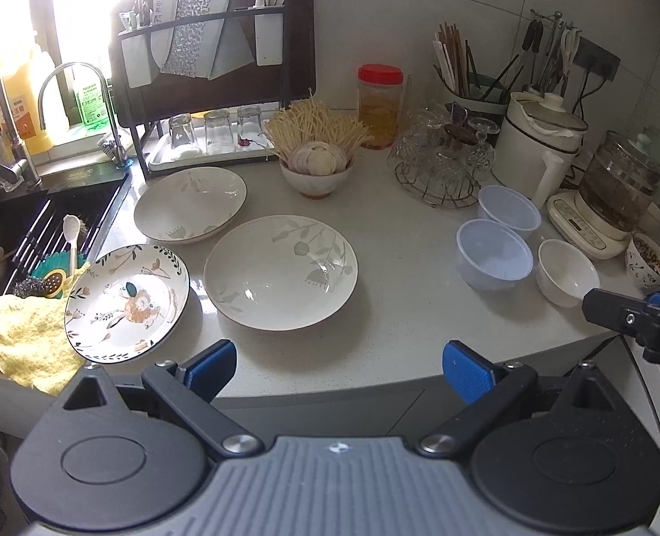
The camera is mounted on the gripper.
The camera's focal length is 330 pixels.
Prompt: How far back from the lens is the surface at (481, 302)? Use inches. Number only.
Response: 17.3

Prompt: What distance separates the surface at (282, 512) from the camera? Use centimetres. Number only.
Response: 4.5

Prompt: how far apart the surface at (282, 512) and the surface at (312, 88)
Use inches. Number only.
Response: 28.3

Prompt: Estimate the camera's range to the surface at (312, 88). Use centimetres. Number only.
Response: 62.9

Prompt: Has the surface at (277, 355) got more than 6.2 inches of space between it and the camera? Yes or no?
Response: yes

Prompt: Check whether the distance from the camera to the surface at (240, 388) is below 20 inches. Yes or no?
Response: yes

